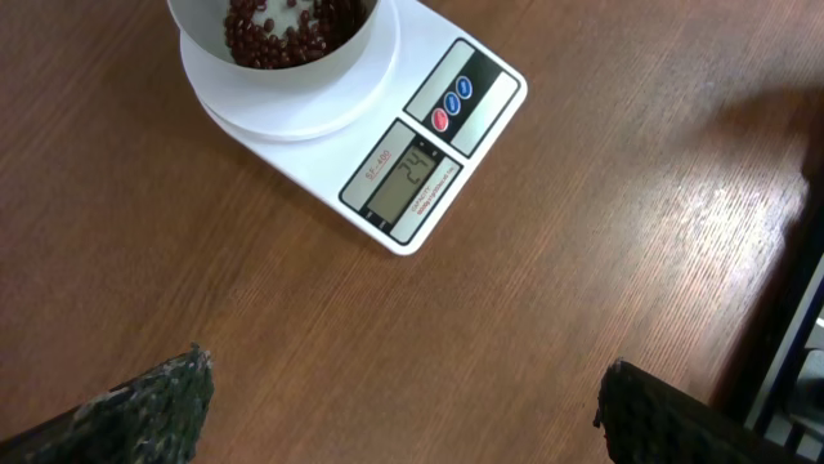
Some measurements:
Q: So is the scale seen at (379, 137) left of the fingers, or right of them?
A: Left
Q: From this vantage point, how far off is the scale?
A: About 27.9 centimeters
